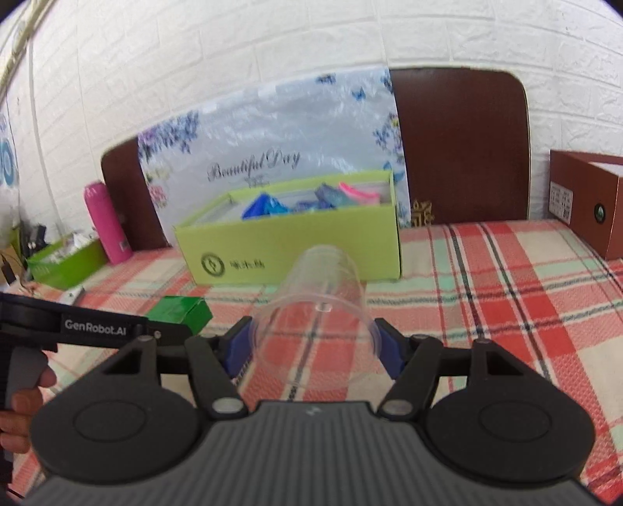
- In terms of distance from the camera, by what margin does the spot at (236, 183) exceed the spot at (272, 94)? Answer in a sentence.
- The front-to-back separation from the spot at (272, 94) back to the spot at (236, 183) is 8.0 cm.
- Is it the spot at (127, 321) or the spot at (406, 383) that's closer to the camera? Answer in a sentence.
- In the depth comparison of the spot at (127, 321) and the spot at (406, 383), the closer one is the spot at (406, 383).
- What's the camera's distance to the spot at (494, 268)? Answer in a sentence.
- From the lens, the spot at (494, 268) is about 28.6 cm away.
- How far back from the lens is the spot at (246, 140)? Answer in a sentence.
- As far as I can tell, the spot at (246, 140) is 43.5 cm from the camera.
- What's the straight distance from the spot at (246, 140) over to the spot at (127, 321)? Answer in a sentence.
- The spot at (246, 140) and the spot at (127, 321) sit about 38.0 cm from each other.
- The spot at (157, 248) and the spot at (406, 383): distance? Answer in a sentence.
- A string stretched from the spot at (157, 248) to the spot at (406, 383) would measure 64.8 cm.
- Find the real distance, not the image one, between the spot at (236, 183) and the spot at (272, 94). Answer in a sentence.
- Measured in 3D, the distance from the spot at (236, 183) to the spot at (272, 94) is 16.3 cm.
